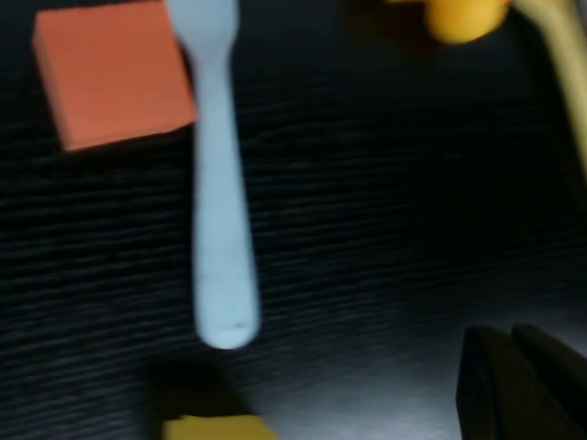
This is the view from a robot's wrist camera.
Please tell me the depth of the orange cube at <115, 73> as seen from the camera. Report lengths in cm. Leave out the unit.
16.8
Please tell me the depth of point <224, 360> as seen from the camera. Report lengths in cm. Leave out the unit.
22.1
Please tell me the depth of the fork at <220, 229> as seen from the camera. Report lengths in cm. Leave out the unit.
21.9
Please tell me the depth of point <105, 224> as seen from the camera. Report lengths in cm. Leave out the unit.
20.1
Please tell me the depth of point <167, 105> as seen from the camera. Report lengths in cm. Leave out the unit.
17.5
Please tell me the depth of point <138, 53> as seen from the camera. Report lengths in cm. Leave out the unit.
17.1
